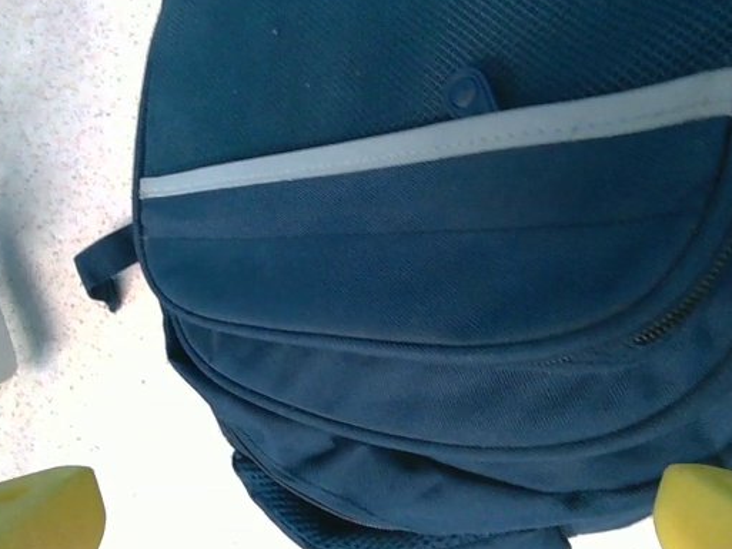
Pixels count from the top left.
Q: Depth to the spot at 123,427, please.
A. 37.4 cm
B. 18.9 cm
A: A.
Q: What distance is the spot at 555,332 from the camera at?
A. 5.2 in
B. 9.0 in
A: A.
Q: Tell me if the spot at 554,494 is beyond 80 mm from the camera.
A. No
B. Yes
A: B.
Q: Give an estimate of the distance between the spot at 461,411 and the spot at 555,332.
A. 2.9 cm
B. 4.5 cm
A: B.
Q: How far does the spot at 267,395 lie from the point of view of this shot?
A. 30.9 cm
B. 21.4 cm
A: B.
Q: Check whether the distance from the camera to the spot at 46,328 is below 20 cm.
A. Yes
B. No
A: B.
